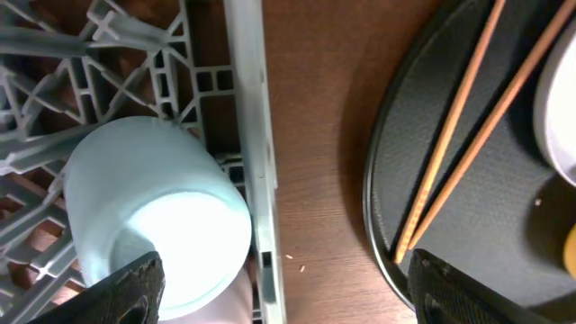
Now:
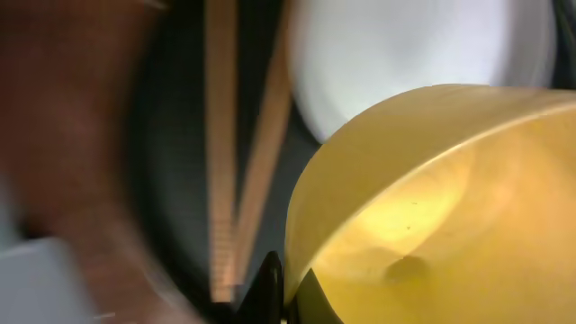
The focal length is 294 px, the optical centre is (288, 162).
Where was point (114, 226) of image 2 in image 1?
[323, 178]
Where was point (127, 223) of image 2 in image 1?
[335, 178]
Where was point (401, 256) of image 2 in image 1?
out of view
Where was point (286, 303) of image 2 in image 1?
on the gripper
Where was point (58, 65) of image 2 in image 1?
[330, 17]
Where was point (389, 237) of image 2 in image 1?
out of view
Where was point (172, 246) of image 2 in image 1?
[373, 206]
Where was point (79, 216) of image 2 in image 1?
[297, 163]
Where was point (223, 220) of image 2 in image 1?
[420, 191]
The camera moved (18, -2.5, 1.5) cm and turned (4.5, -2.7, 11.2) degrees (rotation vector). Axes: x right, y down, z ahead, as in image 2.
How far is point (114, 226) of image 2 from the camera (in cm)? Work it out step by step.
Same point in image 1: (323, 178)
Lens distortion: small
With the camera's turn undone = (323, 178) rotated by (-4.5, 2.7, -11.2) degrees = (342, 193)
Disparity in x = 342 - 114 = 228 px
Pixels from centre = 342 - 288 = 54 px
Depth = (focal length · move right - pixels from centre · move ahead) / disparity = (294 · 18 - 54 · 1.5) / 228 = (5292 - 81) / 228 = 5211 / 228 = 22.9 cm
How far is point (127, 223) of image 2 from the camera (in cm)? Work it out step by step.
Same point in image 1: (335, 178)
Lens distortion: small
With the camera's turn undone = (335, 178) rotated by (-4.5, 2.7, -11.2) degrees = (354, 190)
Disparity in x = 354 - 127 = 227 px
Pixels from centre = 354 - 288 = 66 px
Depth = (focal length · move right - pixels from centre · move ahead) / disparity = (294 · 18 - 66 · 1.5) / 227 = (5292 - 99) / 227 = 5193 / 227 = 22.9 cm
